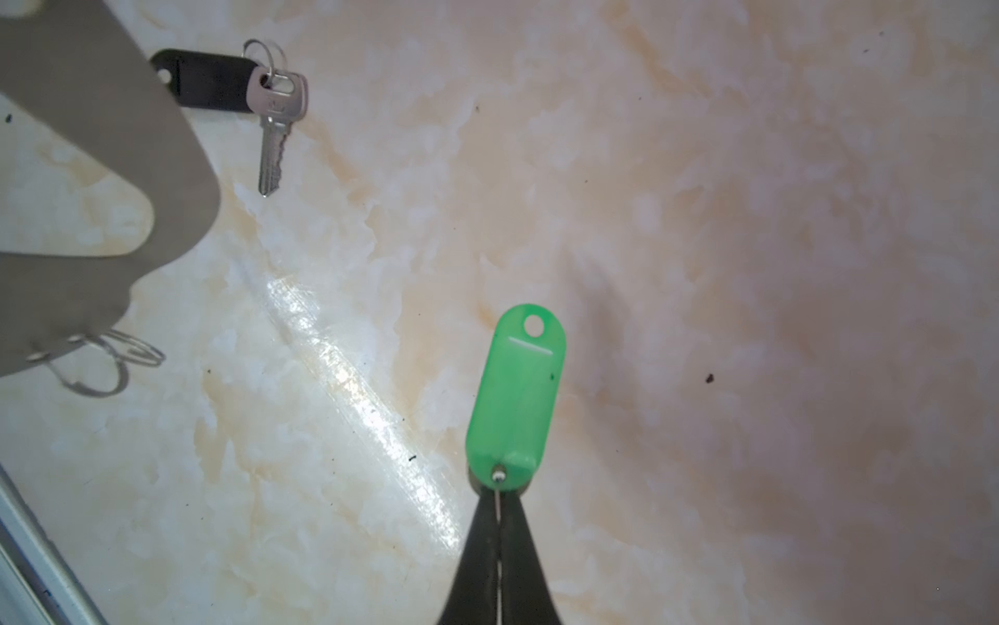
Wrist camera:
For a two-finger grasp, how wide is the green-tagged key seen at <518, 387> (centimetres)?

2.1

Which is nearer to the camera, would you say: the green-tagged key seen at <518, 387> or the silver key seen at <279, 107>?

green-tagged key

